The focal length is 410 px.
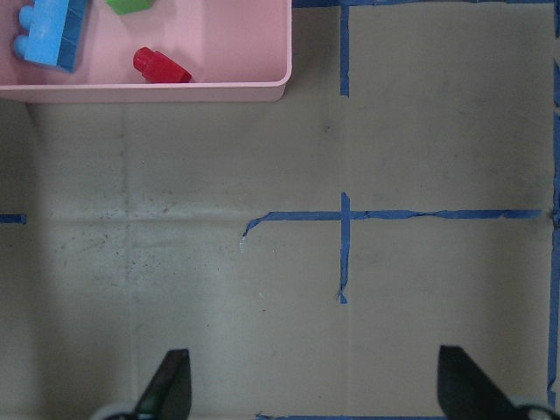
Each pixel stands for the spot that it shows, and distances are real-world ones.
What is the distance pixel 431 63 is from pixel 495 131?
0.345 ft

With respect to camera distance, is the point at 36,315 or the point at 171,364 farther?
the point at 36,315

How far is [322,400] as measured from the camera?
477 mm

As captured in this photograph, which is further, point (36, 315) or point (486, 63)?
point (36, 315)

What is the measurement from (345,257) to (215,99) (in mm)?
229

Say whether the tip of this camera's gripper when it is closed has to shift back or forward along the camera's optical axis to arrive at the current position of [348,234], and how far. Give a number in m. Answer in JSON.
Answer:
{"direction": "forward", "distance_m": 0.307}

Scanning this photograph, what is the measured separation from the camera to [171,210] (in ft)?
1.548

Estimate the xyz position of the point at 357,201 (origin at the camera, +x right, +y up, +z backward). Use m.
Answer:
(0.086, 0.010, -0.465)

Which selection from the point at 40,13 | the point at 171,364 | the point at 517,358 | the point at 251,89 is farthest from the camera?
the point at 517,358

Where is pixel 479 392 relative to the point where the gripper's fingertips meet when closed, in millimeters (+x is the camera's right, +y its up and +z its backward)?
(44, 6, 46)

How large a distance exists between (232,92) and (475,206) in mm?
297

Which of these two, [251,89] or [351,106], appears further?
[351,106]

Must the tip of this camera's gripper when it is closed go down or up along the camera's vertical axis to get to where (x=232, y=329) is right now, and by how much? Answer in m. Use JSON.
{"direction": "down", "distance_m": 0.082}

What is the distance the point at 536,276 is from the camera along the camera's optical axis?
46.3 centimetres

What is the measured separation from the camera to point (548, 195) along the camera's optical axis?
45.8 centimetres

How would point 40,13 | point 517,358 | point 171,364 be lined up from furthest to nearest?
point 517,358
point 40,13
point 171,364

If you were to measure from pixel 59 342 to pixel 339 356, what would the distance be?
1.090 ft

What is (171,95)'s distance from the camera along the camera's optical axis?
1.358 feet

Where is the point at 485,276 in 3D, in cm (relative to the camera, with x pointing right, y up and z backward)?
(23.2, -7.6, -46.4)

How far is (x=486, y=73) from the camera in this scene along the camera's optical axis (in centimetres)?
45.4

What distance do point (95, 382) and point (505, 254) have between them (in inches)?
19.75

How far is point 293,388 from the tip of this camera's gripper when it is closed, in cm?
35.2

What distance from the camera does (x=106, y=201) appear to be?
474mm

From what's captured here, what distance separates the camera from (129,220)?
0.474m

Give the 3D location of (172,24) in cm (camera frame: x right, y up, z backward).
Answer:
(-12.3, 20.9, -46.0)

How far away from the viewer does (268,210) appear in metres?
0.468

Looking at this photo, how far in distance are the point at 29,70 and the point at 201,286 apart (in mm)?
317
